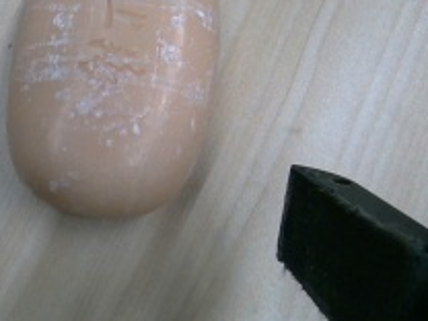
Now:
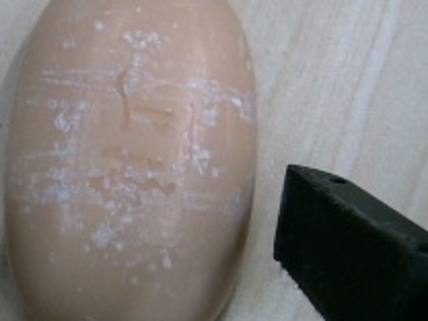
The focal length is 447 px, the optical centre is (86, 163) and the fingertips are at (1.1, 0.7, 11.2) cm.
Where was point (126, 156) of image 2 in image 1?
[108, 46]
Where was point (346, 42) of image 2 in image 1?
out of view
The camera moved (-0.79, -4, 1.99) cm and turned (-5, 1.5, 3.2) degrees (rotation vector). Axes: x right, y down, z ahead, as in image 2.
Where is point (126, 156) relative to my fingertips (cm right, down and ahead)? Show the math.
Match in image 1: (108, 46)
Lens distortion: small
Without the rotation = (108, 46) rotated by (5, -1.5, -3.2) degrees = (89, 3)
Parallax in y = 3 - 156 = -153 px
Pixels from centre = 3 - 163 = -160 px
Depth = (focal length · move down - pixels from centre · move ahead) / parallax = (447 · (-4) - (-160) · 1.99) / (-153) = (-1788 - (-318.4)) / (-153) = -1469.6 / (-153) = 9.6 cm
Right of the camera = (x - centre x) · depth / focal length = (126 - 86) · 9.6 / 447 = 0.9 cm
Down from the camera = (y - centre y) · depth / focal length = (156 - 163) · 9.6 / 447 = -0.2 cm
Offset = (right, down, depth) - fingertips = (0.9, -0.2, 9.6) - (1.1, 0.7, 11.2) = (-0.2, -0.9, -1.6) cm
Would the fingertips close on that exact spot? maybe
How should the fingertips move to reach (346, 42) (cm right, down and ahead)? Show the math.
Match in image 1: out of view, so can't triangulate
Depth by eye ≈ 12.5 cm
Right of the camera = (x - centre x) · depth / focal length = (346 - 86) · 12.5 / 447 = 7.3 cm
Down from the camera = (y - centre y) · depth / focal length = (42 - 163) · 12.5 / 447 = -3.4 cm
Offset = (right, down, depth) - fingertips = (7.3, -3.4, 12.5) - (1.1, 0.7, 11.2) = (6.2, -4.1, 1.3) cm
Would the fingertips close on that exact spot? no
